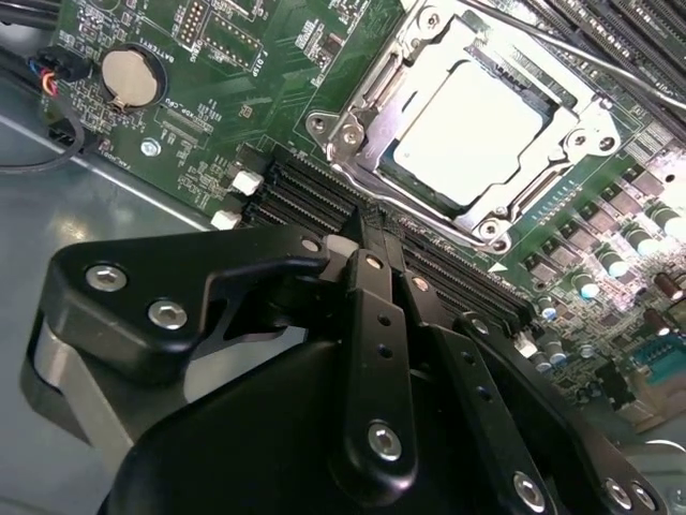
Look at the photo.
the silvery cpu cover at (423,48) z distance from camera (inches) = 5
nearer item, the surface at (641,294) vs the pale square cpu at (472,128) = pale square cpu at (472,128)
distance from camera to the coin battery at (131,76) (inches) = 6
depth reading for the surface at (297,88) (inches) = 6
the thin metal lever rod at (583,53) camera distance (inches) = 6
depth of the surface at (117,244) (inches) = 3
